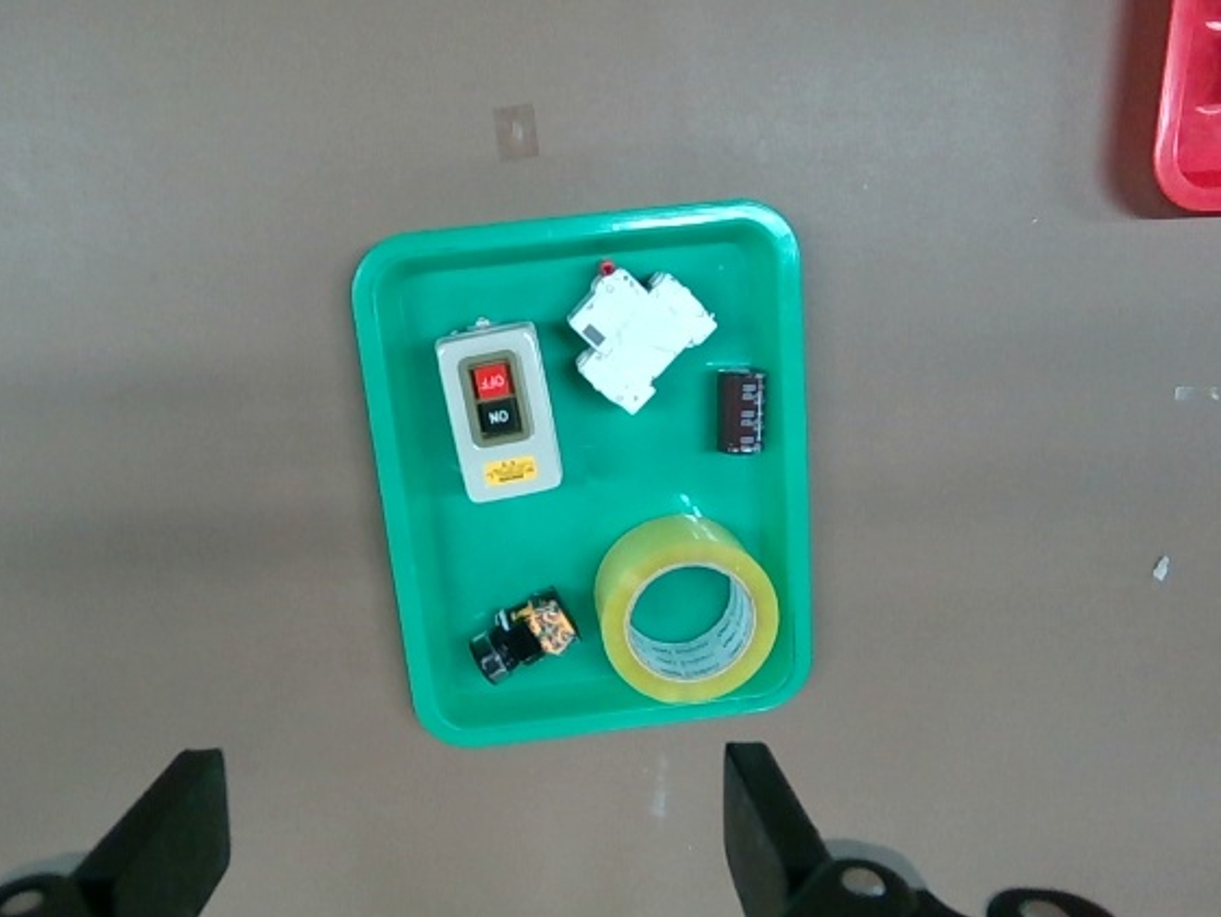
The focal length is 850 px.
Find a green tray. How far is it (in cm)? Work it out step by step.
Pixel: (466, 559)
Edge pixels: (569, 218), (622, 726)
Span in pixels = √((622 − 569)² + (726 − 218)²) = 511 px
Real span ≈ 33.3 cm
Depth = focal length × real span ÷ span in pixels = 850 × 33.3 ÷ 511 = 55.4 cm
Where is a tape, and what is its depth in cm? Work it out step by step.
Pixel: (702, 668)
Edge pixels: (615, 544), (749, 678)
Span in pixels = √((749 − 615)² + (678 − 544)²) = 190 px
Real span ≈ 12.0 cm
Depth = focal length × real span ÷ span in pixels = 850 × 12.0 ÷ 190 = 53.7 cm
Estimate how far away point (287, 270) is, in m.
0.506
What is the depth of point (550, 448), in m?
0.490
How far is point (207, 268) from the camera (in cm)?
50.4
